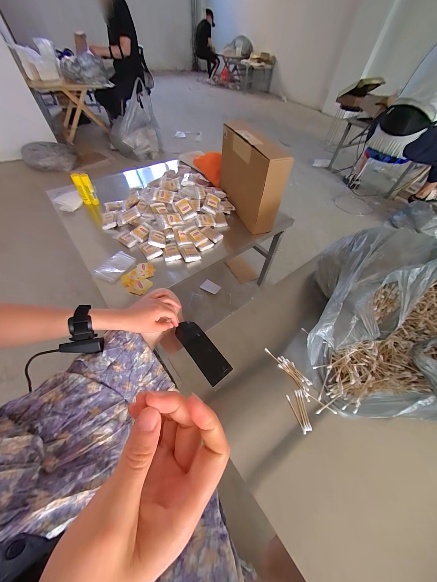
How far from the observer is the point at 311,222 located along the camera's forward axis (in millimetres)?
1777

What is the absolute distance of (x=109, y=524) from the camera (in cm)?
9.7

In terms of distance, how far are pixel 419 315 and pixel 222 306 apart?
82.5 centimetres

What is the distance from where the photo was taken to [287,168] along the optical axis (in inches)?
22.03

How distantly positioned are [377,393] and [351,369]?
6.7 cm

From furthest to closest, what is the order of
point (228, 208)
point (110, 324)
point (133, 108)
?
point (133, 108) > point (228, 208) > point (110, 324)

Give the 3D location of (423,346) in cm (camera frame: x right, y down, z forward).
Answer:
(39.6, 10.8, 36.8)

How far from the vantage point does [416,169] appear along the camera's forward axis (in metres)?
1.892

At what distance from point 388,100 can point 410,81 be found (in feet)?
1.138

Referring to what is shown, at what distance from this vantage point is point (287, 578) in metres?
0.306

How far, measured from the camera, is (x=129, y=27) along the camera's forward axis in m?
1.606

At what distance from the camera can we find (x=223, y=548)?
28.1 centimetres

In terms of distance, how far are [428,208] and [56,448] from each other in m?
2.474

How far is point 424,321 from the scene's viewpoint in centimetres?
42.0

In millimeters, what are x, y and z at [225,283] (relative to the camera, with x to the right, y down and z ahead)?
(45, -48, 1182)

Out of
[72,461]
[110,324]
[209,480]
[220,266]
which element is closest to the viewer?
[209,480]

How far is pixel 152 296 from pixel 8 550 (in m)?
0.376

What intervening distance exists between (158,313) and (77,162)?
8.084 ft

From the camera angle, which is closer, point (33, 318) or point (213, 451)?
point (213, 451)

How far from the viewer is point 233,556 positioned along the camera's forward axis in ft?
0.939

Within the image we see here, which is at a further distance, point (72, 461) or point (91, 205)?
point (91, 205)

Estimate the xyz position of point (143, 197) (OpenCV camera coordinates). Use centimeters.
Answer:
(-29.3, -36.4, 74.3)

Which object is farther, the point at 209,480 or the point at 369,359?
the point at 369,359
